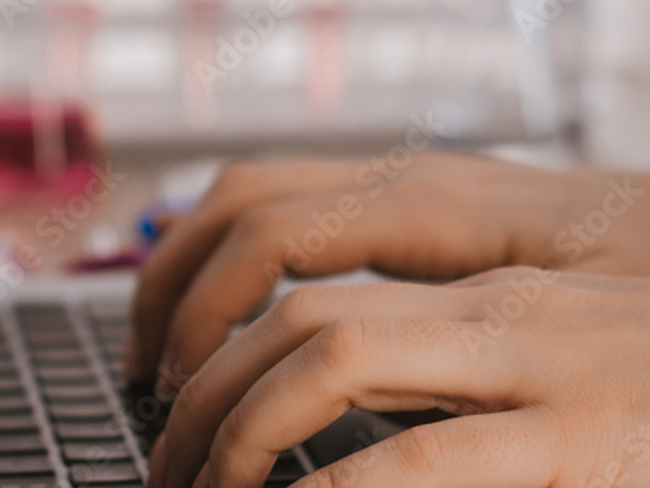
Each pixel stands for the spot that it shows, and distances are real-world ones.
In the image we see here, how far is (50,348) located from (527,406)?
0.85ft

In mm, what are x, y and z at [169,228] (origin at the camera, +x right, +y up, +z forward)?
(-72, 7, 649)

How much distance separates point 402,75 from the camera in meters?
1.05

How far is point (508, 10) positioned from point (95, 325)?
493mm

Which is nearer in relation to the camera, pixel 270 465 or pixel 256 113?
pixel 270 465

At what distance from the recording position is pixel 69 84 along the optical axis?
3.20ft

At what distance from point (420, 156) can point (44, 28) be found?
36 centimetres

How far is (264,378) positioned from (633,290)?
0.44 feet

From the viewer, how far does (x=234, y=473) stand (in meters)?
0.41

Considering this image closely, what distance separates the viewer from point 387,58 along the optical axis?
1.19 m

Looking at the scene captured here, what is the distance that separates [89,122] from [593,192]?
417 mm

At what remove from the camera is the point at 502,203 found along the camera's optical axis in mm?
618

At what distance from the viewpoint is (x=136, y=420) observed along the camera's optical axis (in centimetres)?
52

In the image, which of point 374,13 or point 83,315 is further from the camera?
point 374,13

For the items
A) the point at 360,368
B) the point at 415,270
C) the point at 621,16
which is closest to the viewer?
the point at 360,368

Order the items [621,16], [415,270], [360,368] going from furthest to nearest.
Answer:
[621,16], [415,270], [360,368]

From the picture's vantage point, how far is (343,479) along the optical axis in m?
0.39

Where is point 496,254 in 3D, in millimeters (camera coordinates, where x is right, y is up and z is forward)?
(72, -5, 606)

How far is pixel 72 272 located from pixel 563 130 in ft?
1.43

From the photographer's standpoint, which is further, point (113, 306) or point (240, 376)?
point (113, 306)

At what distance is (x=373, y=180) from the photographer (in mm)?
628

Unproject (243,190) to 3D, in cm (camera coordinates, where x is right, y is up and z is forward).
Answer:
(-4, 2, 61)

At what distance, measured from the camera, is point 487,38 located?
3.42ft
